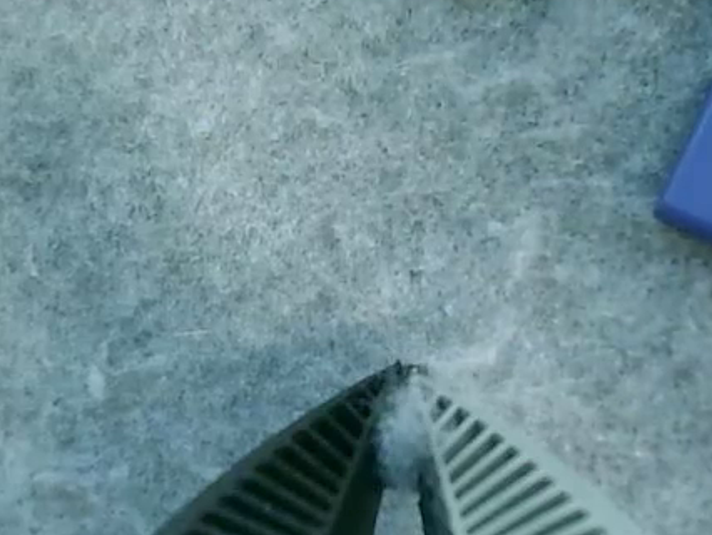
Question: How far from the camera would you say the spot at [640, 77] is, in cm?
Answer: I'd estimate 12.9 centimeters.

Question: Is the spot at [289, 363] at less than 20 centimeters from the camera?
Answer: yes

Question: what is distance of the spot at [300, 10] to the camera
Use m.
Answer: The spot at [300, 10] sits about 0.148 meters away.

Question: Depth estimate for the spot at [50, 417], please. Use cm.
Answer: That's 15.2 centimeters.

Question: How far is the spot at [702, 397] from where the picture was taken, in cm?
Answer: 12.1 centimeters, roughly.

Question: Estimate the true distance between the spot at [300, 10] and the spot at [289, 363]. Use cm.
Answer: ~6.7 centimeters

